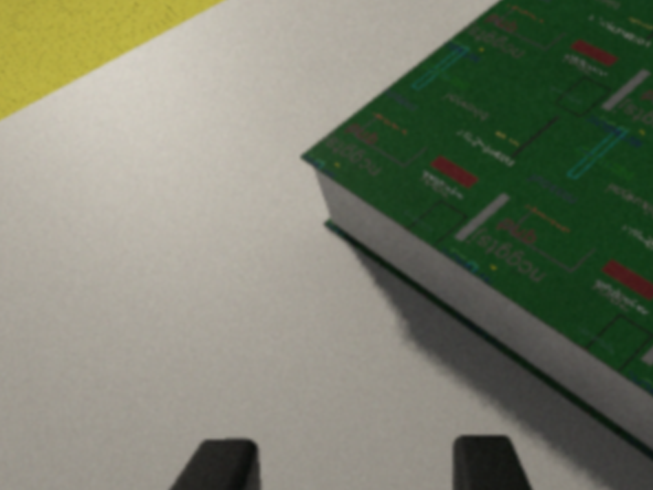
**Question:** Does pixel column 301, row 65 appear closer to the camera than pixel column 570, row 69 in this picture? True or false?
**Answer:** false

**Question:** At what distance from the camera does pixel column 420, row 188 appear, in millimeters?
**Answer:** 244 millimetres

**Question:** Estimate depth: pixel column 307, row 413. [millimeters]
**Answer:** 242 millimetres

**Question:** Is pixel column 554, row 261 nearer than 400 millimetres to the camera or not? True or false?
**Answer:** true

